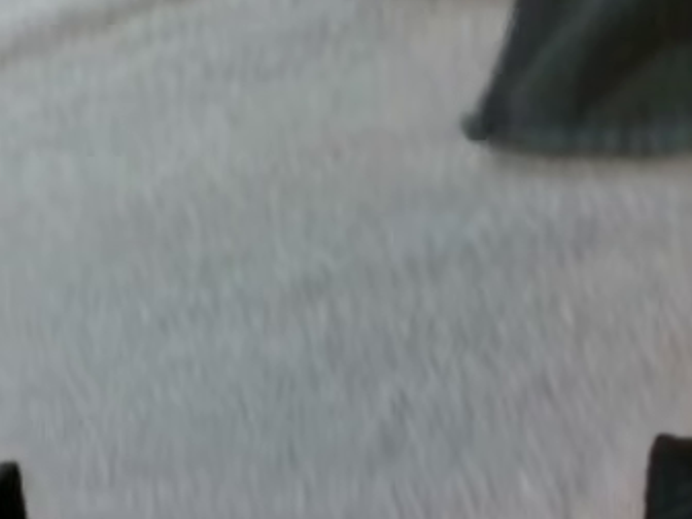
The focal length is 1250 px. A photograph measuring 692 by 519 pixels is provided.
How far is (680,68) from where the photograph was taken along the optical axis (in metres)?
0.41

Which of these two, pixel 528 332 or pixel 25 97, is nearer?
pixel 528 332

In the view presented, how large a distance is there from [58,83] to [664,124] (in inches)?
11.33

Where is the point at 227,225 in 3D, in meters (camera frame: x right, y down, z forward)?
(-0.046, -0.013, 0.486)

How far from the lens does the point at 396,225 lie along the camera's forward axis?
448 mm

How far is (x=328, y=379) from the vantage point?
1.422 ft

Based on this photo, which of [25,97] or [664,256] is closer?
[664,256]

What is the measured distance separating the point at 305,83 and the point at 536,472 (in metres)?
0.19

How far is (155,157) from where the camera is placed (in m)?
0.52

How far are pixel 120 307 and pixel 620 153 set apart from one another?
20.4 centimetres

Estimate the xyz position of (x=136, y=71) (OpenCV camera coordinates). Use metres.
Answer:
(-0.092, -0.083, 0.548)

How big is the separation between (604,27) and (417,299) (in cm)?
10.9

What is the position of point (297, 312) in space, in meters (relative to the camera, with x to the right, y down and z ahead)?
(-0.017, 0.019, 0.452)

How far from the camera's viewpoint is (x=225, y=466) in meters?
0.44

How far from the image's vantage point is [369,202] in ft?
1.50

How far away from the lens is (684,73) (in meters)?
0.41

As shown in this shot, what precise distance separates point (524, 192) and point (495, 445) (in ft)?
0.29

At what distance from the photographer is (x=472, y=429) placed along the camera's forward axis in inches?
15.72

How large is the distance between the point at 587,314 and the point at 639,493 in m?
0.06

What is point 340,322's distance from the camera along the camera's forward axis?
44.1 cm
